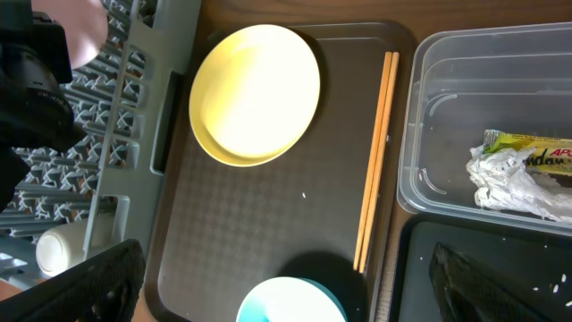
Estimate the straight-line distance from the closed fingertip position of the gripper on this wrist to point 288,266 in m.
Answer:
0.254

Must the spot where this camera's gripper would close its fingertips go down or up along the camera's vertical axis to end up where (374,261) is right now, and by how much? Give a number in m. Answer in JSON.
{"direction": "down", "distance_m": 0.069}

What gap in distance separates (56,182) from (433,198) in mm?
576

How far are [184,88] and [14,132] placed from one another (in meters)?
0.230

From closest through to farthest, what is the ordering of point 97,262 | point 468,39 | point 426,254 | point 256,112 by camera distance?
point 97,262 < point 468,39 < point 426,254 < point 256,112

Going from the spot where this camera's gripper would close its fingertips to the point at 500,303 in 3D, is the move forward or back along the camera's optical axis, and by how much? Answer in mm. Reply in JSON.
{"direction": "back", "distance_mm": 37}

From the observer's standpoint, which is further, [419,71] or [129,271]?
[419,71]

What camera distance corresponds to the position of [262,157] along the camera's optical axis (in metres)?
0.363

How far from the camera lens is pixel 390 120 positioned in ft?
1.024

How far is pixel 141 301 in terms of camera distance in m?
0.405

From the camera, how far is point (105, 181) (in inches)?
13.41

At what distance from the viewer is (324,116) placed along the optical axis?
0.344 metres

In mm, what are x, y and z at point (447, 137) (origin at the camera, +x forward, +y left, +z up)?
(289, -164, 22)

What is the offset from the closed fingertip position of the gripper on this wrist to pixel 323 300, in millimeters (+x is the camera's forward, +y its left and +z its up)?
(182, -38, -100)

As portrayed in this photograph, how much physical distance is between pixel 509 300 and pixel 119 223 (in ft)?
1.319

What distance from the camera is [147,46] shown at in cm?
37.4

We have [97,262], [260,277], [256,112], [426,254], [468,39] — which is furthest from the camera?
[256,112]

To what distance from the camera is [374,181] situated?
307 millimetres

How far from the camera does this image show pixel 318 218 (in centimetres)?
32.8

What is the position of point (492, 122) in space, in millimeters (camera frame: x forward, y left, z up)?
(277, -201, 36)

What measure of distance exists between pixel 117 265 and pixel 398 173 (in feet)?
0.892

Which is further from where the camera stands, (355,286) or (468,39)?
(355,286)

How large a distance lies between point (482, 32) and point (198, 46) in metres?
0.358

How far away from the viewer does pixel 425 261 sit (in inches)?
11.08

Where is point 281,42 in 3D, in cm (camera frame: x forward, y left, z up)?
(36.9, 0.3, 14.9)

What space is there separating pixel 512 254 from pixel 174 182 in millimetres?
394

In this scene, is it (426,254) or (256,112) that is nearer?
(426,254)
